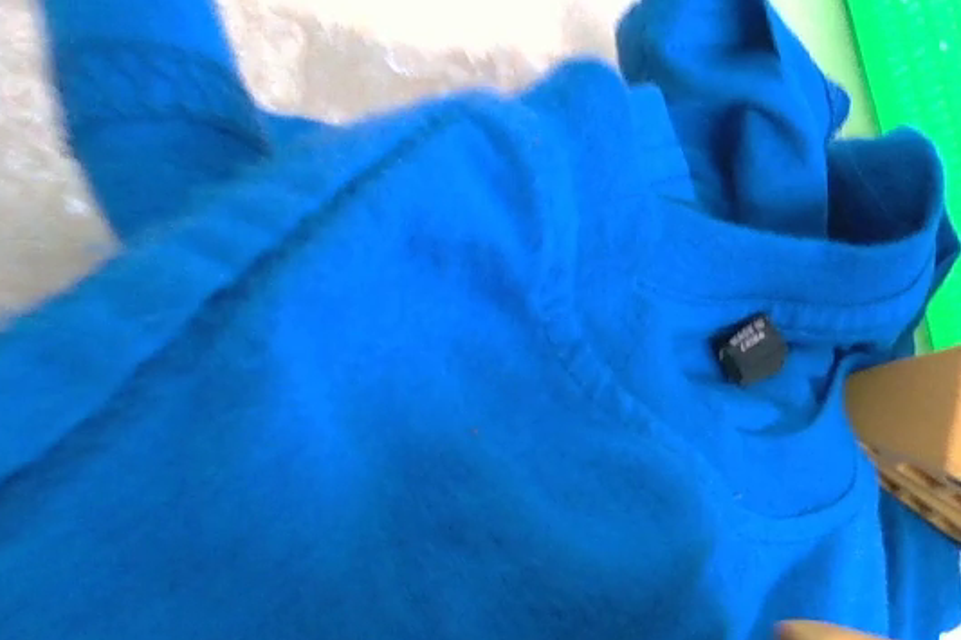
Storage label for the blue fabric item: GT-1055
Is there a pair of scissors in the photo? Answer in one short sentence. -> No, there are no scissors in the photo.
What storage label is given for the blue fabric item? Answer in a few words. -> GT-1055
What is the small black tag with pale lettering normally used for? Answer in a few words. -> Showing product information
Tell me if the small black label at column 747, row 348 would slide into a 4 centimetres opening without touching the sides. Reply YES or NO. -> YES.
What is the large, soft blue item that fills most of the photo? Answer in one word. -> Clothing
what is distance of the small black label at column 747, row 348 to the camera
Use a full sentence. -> Relative to the camera, the small black label at column 747, row 348 sits at a depth of 15.3 centimetres.
